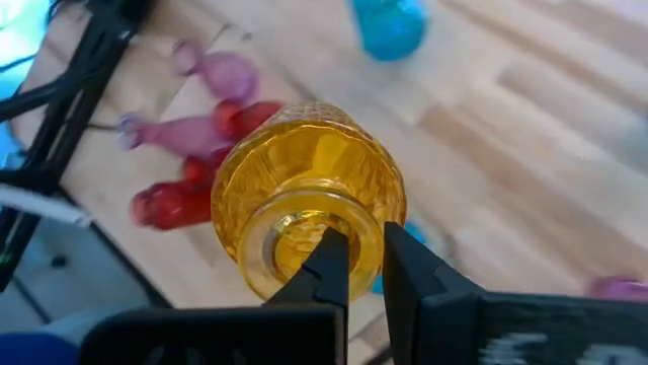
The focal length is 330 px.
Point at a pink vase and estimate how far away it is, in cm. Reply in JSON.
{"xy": [187, 136], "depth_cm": 34.6}
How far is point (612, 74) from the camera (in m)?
0.344
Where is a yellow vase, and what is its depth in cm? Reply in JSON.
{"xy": [309, 178], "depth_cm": 10.8}
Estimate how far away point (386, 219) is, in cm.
12.0
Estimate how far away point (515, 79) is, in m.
0.373
